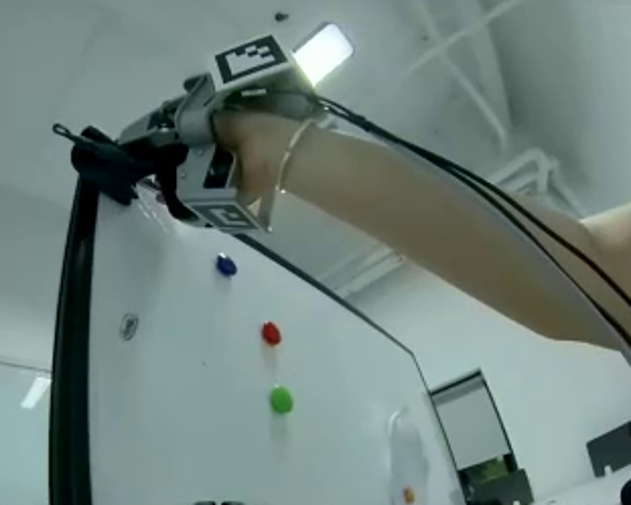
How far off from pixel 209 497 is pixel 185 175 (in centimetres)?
24.4

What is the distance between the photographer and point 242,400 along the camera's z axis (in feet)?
0.77

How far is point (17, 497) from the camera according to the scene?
740 mm

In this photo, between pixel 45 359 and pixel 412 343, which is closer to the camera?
pixel 45 359

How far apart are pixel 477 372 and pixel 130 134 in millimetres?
2636

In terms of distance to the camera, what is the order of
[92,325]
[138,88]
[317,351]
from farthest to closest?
[138,88] > [317,351] > [92,325]

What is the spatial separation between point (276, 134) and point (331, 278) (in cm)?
255.7

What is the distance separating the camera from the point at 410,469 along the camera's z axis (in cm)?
47.8

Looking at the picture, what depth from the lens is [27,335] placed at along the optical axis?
1394mm

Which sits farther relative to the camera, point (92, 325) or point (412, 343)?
point (412, 343)

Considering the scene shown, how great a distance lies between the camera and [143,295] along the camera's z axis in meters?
0.21

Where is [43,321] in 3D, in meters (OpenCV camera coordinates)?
(-1.846, 0.354, 1.545)

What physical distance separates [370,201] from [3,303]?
2.37m

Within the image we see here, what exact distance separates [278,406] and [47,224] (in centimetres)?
275.1

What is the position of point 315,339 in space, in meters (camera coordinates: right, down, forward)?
(0.003, 0.125, 0.444)

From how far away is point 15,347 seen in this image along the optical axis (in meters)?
1.28

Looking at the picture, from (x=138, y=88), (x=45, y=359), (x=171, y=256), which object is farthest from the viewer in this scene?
(x=138, y=88)

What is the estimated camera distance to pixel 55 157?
73.50 inches

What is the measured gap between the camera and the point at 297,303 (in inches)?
18.39

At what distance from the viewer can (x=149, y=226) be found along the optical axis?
0.28 m

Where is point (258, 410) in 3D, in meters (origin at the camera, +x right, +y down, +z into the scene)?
(-0.045, 0.137, 0.242)

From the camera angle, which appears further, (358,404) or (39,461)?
(39,461)

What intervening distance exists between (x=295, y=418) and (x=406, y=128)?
117.77 inches
